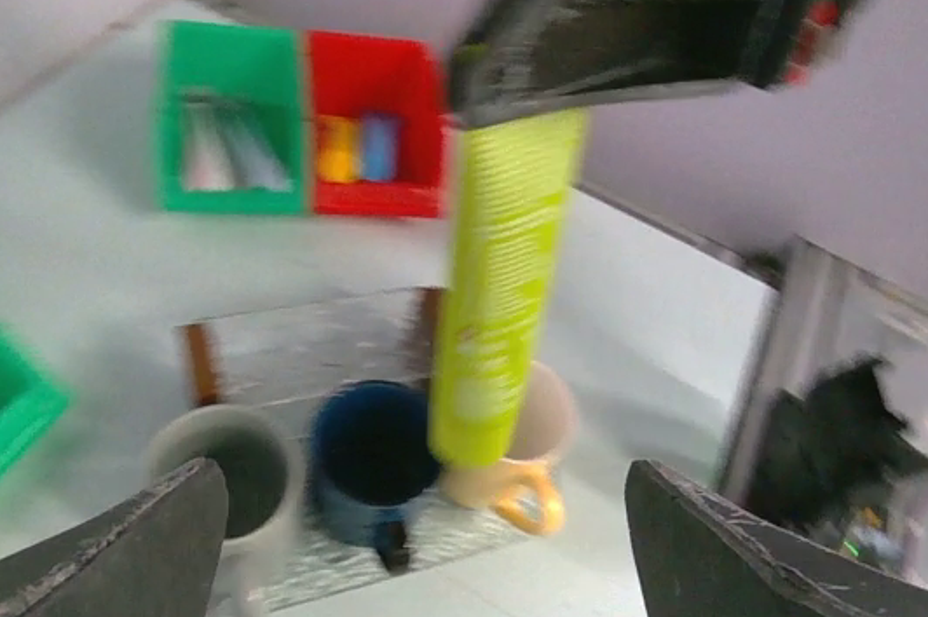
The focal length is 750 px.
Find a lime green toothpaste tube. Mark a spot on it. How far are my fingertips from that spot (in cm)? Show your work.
Where the fingertips would meet: at (422, 479), depth ≈ 14.9 cm
Lime green toothpaste tube: at (520, 154), depth ≈ 18.3 cm
Ahead = object depth - fingertip depth = 18.3 - 14.9 = 3.4 cm
Right of the fingertips ≈ 2.4 cm
Down from the fingertips ≈ -7.5 cm
Total distance = sqrt(ahead^2 + right^2 + down^2) = sqrt(3.4^2 + 2.4^2 + (-7.5)^2) = 8.6 cm
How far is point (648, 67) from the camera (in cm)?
19.1
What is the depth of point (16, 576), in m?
0.088
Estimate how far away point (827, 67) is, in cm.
65.1
